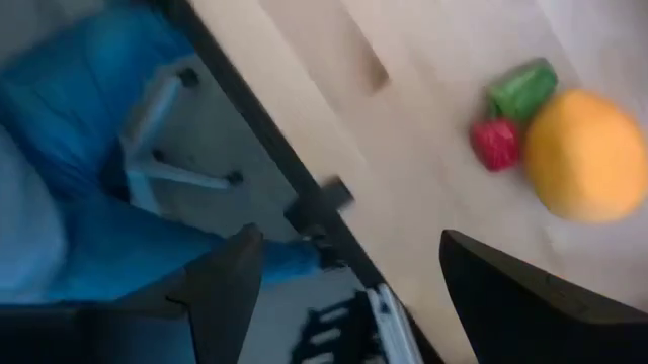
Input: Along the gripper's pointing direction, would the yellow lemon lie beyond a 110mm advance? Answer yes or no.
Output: No.
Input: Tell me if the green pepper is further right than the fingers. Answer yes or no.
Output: Yes.
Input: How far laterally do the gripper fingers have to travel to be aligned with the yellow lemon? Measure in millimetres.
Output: right 119
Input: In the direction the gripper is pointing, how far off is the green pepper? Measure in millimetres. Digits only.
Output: 103
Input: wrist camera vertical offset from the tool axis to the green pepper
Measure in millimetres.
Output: up 38
